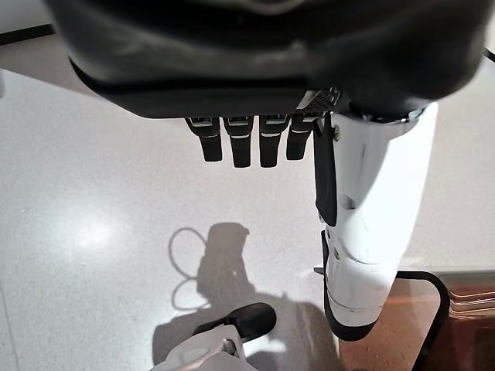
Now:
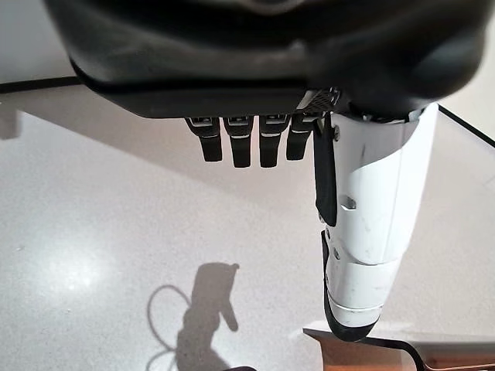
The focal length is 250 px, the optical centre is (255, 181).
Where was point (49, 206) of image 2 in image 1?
[47, 166]
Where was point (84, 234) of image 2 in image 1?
[88, 192]
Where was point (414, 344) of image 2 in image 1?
[436, 274]
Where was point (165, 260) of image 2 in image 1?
[173, 213]
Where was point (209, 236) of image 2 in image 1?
[215, 187]
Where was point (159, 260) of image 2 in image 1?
[167, 212]
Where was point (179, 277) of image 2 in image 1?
[189, 228]
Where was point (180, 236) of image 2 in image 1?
[185, 188]
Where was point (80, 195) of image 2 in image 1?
[77, 153]
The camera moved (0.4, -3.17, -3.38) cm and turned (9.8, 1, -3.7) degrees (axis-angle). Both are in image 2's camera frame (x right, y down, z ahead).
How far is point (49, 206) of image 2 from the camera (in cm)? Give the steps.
In image 1: (47, 166)
Lens distortion: small
Without the rotation = (47, 166) rotated by (-9.8, -1, 3.7) degrees = (40, 195)
Shift in y = 195 - 206 = -11 px
Pixels from centre = 195 - 181 = 14 px
Depth = (focal length × move down - pixels from centre × move ahead) / shift = (250 × (-3.17) - 14 × (-3.38)) / (-11) = (-792.5 - (-47.32)) / (-11) = -745.18 / (-11) = 67.7 cm
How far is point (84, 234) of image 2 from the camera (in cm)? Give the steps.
In image 1: (88, 192)
Lens distortion: small
Without the rotation = (88, 192) rotated by (-9.8, -1, 3.7) degrees = (77, 225)
Shift in y = 225 - 234 = -9 px, too small to triangulate
Depth by eye ≈ 66.0 cm
